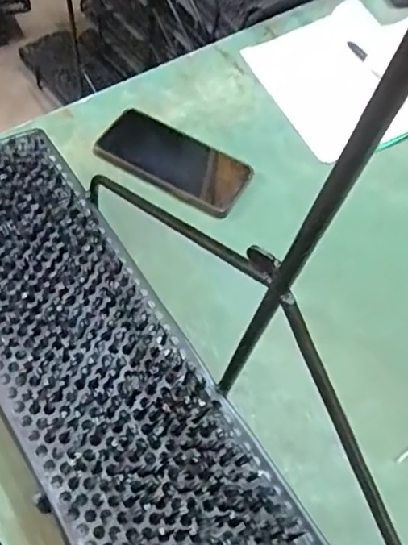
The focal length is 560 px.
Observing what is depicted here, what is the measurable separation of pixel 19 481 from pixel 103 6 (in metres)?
1.315

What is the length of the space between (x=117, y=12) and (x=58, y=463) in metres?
1.301

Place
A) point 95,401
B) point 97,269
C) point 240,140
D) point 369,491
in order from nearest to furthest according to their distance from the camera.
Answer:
point 369,491 < point 95,401 < point 97,269 < point 240,140

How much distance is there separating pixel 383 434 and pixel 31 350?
0.304 m

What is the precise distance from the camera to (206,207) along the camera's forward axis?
594mm

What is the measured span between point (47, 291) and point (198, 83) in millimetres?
375

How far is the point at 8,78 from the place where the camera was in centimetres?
148.2

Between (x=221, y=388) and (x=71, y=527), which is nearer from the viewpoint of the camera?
(x=71, y=527)

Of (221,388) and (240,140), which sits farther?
(240,140)

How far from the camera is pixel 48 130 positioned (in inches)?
24.41

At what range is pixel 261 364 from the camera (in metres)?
0.477

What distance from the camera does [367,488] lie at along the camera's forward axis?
12.69 inches

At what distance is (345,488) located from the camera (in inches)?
17.67

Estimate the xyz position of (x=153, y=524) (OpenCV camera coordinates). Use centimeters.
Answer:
(-3.3, 16.6, 36.6)

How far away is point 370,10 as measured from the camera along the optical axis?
767 millimetres

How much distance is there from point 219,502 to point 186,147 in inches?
15.45

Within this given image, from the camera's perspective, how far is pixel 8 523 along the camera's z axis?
16.13 inches

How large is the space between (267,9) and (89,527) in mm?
658

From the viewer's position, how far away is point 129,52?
1394 millimetres

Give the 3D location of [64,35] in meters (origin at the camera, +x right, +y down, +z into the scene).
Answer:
(-0.363, -0.617, 1.462)

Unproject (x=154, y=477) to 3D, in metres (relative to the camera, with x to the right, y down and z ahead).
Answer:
(-0.034, 0.140, 0.380)

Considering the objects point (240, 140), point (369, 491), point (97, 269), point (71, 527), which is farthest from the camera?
point (240, 140)

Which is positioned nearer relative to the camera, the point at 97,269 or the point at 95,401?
the point at 95,401
